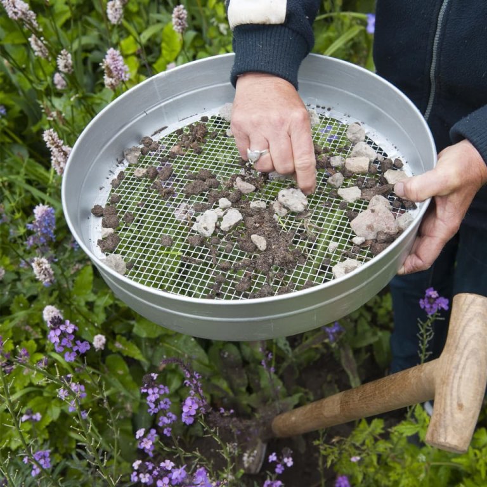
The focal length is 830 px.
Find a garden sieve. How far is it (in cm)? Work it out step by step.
Location: (191, 267)
Endpoints: (67, 222), (432, 166)
Span in the image = sqrt((432 - 67)^2 + (222 - 166)^2) = 369 px
Real span: about 38.1 cm
Distance from the camera = focal length * real span / span in the image = 830 * 38.1 / 369 = 85.7 cm
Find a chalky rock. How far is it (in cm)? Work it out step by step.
Location: (374, 222)
Endpoints: (350, 226), (395, 220)
Span in the image = sqrt((395 - 350)^2 + (226 - 220)^2) = 45 px
Real span: about 4.4 cm
Distance from the camera = focal length * real span / span in the image = 830 * 4.4 / 45 = 81.2 cm
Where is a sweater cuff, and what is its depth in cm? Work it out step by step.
Location: (268, 51)
Endpoints: (233, 49), (306, 54)
Span in the image = sqrt((306 - 233)^2 + (54 - 49)^2) = 73 px
Real span: about 7.6 cm
Distance from the camera = focal length * real span / span in the image = 830 * 7.6 / 73 = 86.4 cm
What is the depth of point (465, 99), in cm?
95.3
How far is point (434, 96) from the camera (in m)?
0.980
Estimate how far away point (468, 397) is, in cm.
68.9
